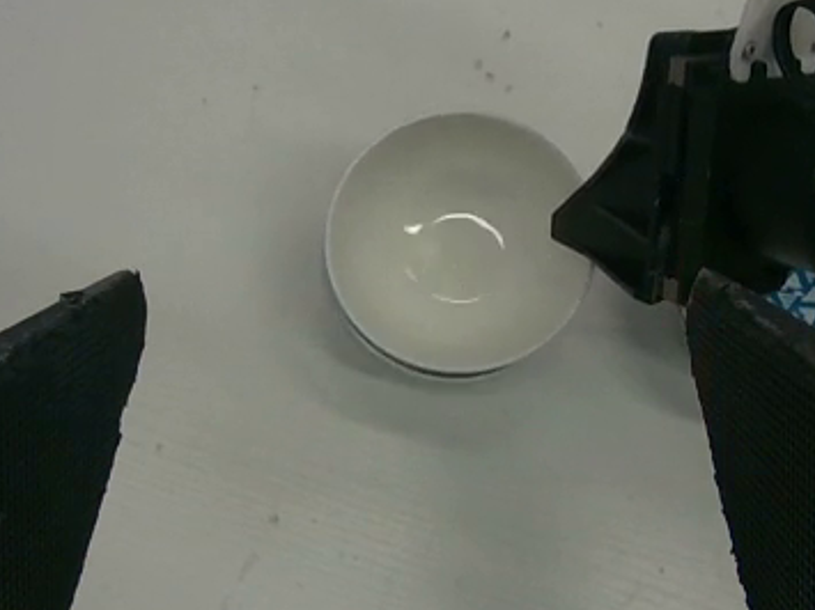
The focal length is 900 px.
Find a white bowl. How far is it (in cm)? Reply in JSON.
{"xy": [453, 283], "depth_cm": 43.1}
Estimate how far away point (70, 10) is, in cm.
50.0
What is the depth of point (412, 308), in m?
0.420
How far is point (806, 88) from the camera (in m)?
0.304
